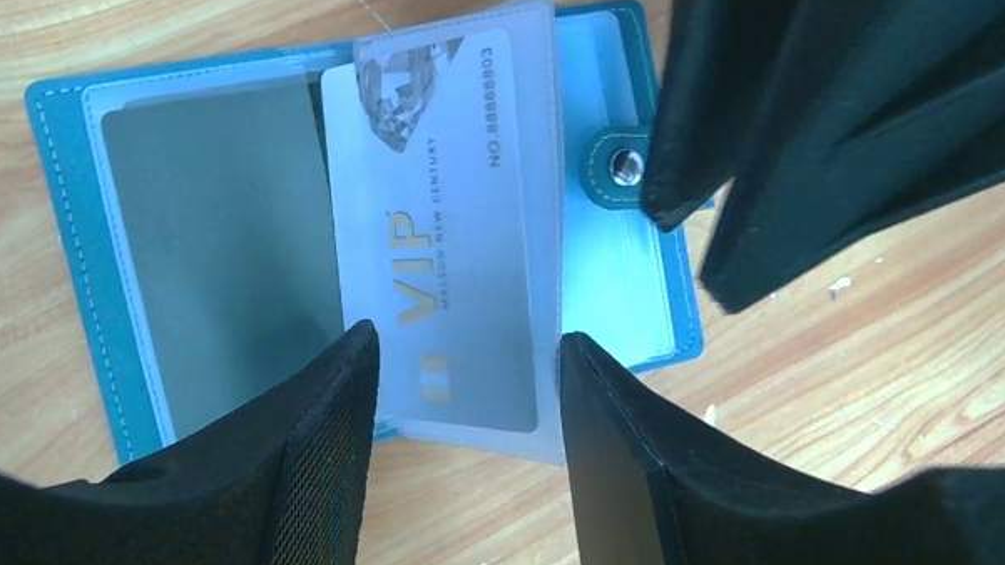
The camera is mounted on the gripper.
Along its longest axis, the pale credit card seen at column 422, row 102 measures 8.8 cm.
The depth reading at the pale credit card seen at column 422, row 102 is 16.1 cm.
